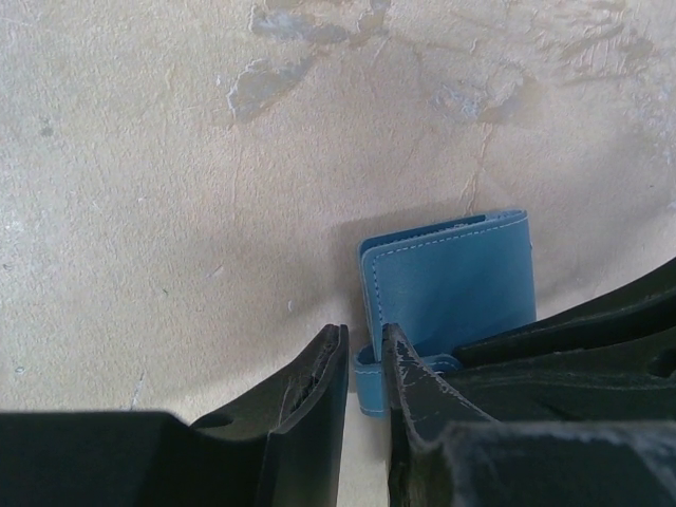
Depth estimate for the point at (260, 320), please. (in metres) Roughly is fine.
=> 0.17 metres
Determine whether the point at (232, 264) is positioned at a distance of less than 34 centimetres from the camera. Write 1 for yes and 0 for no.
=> 1
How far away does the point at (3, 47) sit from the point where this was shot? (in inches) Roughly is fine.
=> 5 inches
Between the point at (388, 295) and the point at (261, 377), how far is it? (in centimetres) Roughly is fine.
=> 6 centimetres
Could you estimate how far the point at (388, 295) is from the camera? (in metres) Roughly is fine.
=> 0.16 metres
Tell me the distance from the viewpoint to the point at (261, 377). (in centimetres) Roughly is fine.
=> 17 centimetres
